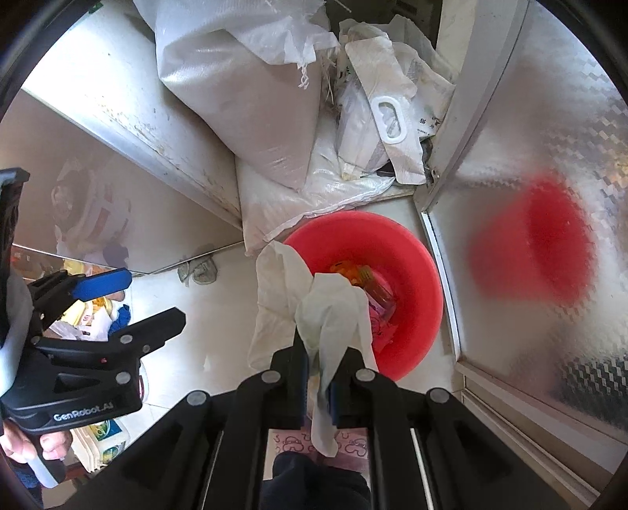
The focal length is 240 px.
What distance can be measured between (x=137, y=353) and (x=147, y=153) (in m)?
0.22

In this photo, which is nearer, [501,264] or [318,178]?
[501,264]

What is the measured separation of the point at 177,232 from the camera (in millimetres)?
393

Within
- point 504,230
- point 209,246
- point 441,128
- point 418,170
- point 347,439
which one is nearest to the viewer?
point 504,230

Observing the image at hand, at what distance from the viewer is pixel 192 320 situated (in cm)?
57.2

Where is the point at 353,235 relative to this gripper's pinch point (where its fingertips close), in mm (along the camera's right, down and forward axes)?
(51, -82, 209)

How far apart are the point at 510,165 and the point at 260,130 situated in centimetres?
29.4

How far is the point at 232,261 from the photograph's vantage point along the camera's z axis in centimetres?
57.5

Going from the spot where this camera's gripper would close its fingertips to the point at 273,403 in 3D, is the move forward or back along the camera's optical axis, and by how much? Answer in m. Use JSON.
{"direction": "back", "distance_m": 0.062}

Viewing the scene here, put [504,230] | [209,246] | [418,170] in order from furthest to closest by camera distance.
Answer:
[209,246] > [418,170] > [504,230]

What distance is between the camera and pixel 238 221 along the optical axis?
42.4cm

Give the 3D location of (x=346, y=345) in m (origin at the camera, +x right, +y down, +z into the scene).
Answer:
(0.012, 0.031, 0.091)

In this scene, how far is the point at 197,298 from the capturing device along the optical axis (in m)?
0.58

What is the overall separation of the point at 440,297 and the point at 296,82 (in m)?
0.30

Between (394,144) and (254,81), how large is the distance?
0.21 meters

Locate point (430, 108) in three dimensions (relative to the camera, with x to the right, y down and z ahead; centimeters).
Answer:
(14.7, -20.6, 23.7)

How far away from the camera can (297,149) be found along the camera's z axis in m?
0.34

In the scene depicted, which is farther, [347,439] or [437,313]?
[347,439]

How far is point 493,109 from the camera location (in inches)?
5.46

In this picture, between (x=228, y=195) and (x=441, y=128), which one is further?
(x=228, y=195)

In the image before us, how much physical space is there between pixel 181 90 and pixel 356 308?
276 mm

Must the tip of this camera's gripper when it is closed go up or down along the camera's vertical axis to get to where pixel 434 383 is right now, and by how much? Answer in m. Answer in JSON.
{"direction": "down", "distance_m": 0.218}

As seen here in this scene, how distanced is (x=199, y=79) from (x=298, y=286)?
23.9 centimetres

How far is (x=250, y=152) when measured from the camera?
0.32 meters

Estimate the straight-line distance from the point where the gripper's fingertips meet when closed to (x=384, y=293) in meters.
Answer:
0.34

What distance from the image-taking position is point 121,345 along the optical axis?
8.4 centimetres

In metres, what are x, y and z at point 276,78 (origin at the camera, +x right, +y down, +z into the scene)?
(-0.044, -0.204, 0.198)
